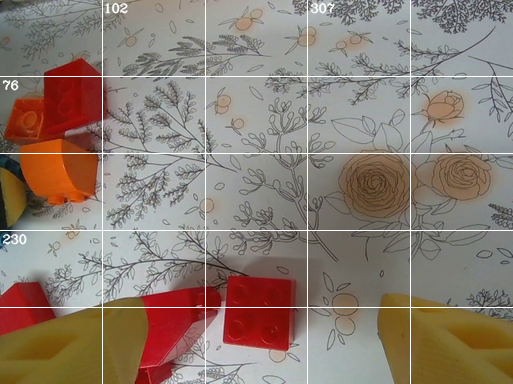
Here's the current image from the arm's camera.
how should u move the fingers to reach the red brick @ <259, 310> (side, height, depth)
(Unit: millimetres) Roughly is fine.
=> 1 mm to the left, 40 mm down and 39 mm forward to reach the red brick @ <259, 310>.
